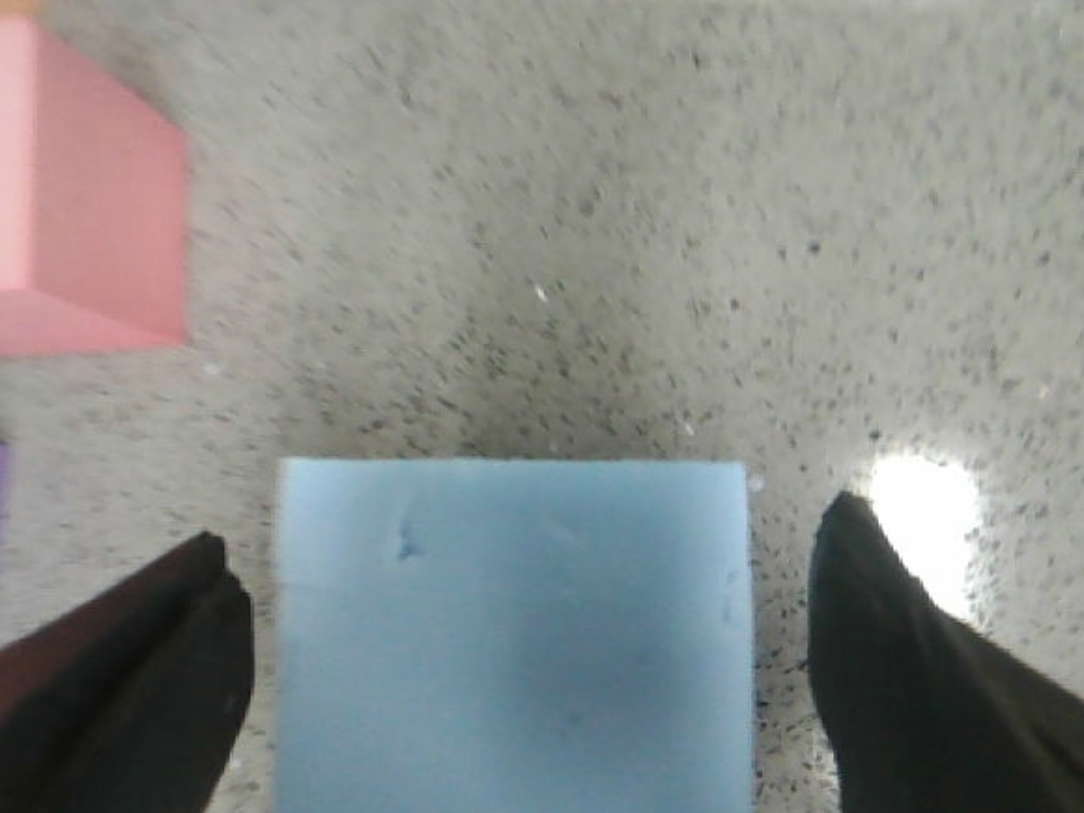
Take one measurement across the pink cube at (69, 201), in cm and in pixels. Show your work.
Actual size ~ 7.6 cm
Edges: (69, 47), (69, 350)
Size in pixels = 350 - 47 = 303 px
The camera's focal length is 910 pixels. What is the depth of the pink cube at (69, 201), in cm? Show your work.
Depth = focal length * actual size / size in pixels = 910 * 7.6 / 303 = 22.8 cm
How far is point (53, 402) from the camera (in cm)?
25.5
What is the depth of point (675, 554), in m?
0.11
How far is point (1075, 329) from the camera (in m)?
0.21
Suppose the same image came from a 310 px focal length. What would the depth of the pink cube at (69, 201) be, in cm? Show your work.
Depth = focal length * actual size / size in pixels = 310 * 7.6 / 303 = 7.8 cm
